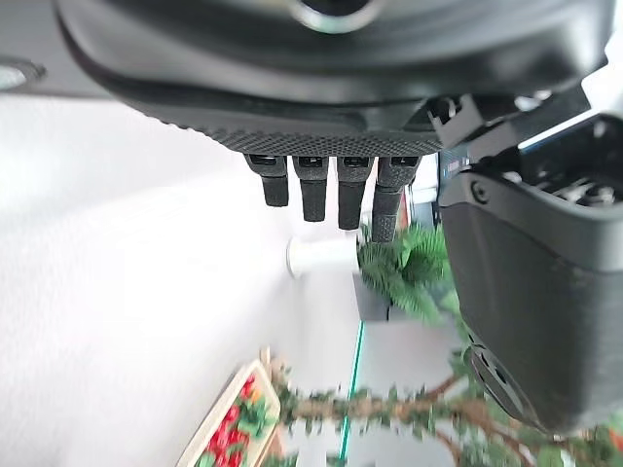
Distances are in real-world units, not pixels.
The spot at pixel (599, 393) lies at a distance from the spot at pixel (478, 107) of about 6.5 cm.
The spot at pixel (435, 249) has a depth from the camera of 122.2 cm.
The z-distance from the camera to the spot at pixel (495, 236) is 6.5 cm.
